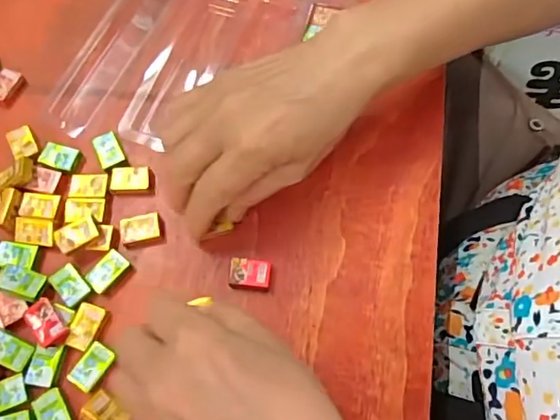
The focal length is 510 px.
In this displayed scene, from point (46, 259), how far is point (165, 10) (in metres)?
0.204

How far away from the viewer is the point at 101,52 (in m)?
0.376

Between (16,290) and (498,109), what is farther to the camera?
(498,109)

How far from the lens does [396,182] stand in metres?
0.334

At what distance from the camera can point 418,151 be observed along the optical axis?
0.341 metres

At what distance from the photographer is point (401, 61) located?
0.912 ft

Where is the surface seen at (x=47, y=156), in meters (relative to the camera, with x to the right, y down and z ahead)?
(-0.157, -0.036, 0.342)

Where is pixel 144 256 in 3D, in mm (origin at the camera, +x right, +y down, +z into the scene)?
(-86, 29, 322)

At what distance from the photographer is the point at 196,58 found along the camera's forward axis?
1.227 ft

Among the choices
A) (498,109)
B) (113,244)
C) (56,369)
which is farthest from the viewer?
(498,109)

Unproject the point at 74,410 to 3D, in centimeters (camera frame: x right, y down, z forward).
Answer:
(-11.6, 11.4, 28.7)

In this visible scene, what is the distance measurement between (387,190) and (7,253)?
9.72 inches

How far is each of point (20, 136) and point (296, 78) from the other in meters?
0.203

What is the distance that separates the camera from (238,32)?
0.381 meters

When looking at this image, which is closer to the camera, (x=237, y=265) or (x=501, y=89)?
(x=237, y=265)

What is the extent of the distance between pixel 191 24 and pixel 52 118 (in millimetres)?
123

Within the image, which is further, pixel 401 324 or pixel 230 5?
pixel 230 5

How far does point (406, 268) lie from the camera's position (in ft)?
1.020

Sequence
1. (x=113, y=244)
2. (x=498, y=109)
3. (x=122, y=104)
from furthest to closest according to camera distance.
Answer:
(x=498, y=109)
(x=122, y=104)
(x=113, y=244)

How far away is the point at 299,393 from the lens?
0.692ft

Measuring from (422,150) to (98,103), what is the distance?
0.750 feet

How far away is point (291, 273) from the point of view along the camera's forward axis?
1.036 feet

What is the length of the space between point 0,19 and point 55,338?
0.260 metres
